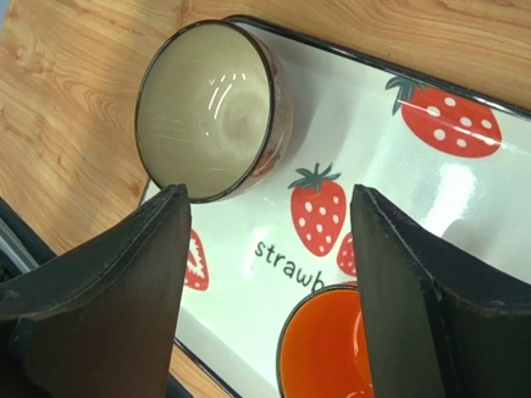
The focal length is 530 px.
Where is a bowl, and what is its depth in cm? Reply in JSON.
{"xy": [214, 106], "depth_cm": 42.1}
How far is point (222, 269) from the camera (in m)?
0.422
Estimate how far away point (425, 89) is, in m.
0.334
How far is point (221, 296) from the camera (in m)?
0.420
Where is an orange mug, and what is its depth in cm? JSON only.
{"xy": [325, 387], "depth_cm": 29.3}
